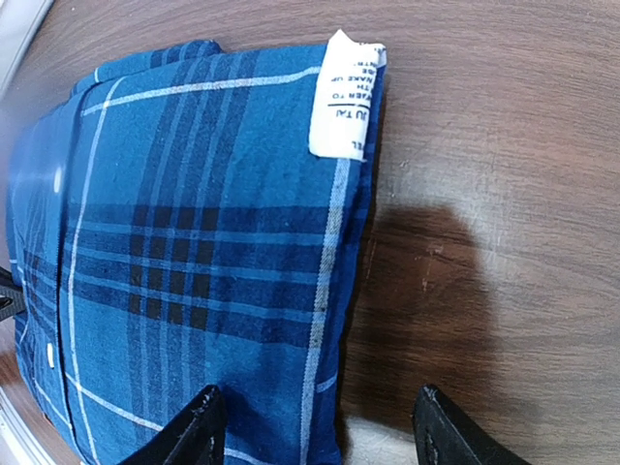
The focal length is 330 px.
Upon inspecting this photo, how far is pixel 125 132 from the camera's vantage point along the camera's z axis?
110 mm

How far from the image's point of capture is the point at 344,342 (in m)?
0.112

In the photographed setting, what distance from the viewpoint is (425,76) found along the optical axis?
106mm

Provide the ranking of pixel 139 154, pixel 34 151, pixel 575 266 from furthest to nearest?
1. pixel 34 151
2. pixel 139 154
3. pixel 575 266

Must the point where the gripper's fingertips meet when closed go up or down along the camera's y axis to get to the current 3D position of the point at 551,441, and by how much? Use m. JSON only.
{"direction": "down", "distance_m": 0.022}

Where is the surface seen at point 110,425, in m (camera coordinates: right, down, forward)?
(-0.086, 0.082, 0.102)

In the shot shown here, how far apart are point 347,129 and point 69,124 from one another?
0.136 meters

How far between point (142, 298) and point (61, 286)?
5.5 cm

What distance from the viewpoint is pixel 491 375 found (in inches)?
3.65

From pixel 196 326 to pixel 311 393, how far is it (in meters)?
0.041

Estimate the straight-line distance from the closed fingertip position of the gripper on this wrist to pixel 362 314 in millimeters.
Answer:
35

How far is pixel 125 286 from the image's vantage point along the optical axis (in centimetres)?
10.3

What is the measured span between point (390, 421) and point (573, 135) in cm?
12.1

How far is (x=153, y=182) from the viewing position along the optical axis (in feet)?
0.339

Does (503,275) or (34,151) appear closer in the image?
(503,275)

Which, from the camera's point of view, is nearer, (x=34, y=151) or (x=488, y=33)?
(x=488, y=33)

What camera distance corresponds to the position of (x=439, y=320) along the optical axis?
0.101 metres

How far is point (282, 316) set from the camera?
0.288ft

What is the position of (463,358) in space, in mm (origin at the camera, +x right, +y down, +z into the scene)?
(50, 43, 97)

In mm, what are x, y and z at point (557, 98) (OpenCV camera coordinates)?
(86, -47, 88)

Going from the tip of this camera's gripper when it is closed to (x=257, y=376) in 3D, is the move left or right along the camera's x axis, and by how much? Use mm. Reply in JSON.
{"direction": "left", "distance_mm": 18}

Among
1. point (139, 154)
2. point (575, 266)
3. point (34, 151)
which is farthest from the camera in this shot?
point (34, 151)

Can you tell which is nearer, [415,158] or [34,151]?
[415,158]

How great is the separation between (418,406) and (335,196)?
0.234ft

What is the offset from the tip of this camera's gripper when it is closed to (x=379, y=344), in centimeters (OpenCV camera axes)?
(2.1, -1.5, 1.6)

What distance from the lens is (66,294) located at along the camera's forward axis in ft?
0.367

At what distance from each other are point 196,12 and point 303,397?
7.74 inches
